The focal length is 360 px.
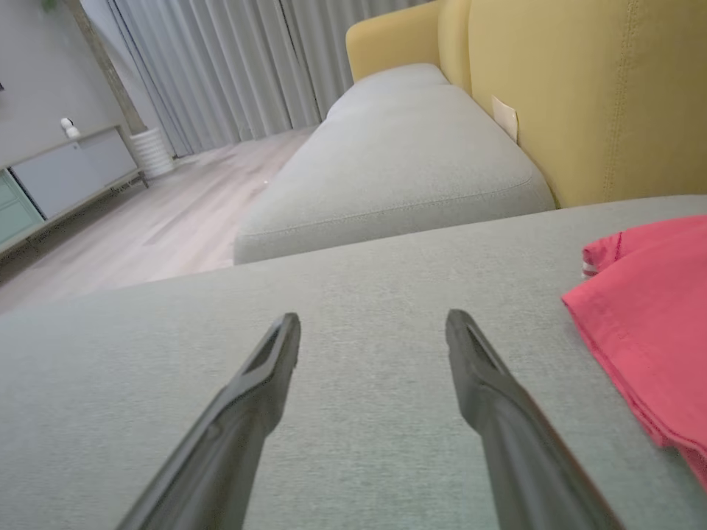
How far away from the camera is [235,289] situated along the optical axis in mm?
376

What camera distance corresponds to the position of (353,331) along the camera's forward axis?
0.265m

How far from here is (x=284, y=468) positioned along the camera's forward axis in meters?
0.186

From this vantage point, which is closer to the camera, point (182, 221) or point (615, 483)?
point (615, 483)

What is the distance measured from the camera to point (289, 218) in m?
0.629

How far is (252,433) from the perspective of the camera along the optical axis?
0.069m

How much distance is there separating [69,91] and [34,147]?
60.7 centimetres

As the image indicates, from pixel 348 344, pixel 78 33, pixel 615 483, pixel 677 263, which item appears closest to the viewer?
pixel 615 483

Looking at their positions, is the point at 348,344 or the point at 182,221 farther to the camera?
the point at 182,221

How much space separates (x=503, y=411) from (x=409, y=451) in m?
0.122

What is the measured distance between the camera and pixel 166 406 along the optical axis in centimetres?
24.6

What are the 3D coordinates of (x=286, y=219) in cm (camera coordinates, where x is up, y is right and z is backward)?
(7.7, -11.3, -62.9)

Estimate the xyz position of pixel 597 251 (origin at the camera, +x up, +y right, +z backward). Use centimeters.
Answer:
(0.9, 15.6, -22.4)

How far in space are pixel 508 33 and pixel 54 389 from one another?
96.9cm

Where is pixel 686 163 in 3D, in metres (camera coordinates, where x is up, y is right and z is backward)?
(0.124, 0.401, -0.419)

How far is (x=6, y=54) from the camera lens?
2.343 m

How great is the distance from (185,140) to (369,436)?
170.63 inches

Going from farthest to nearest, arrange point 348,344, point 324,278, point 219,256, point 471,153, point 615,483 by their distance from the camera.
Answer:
point 219,256, point 471,153, point 324,278, point 348,344, point 615,483

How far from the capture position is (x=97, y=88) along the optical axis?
118.55 inches

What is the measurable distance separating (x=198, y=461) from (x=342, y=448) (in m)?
0.144

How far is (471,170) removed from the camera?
0.589m

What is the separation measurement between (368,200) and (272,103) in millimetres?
3449

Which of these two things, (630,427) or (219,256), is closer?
(630,427)
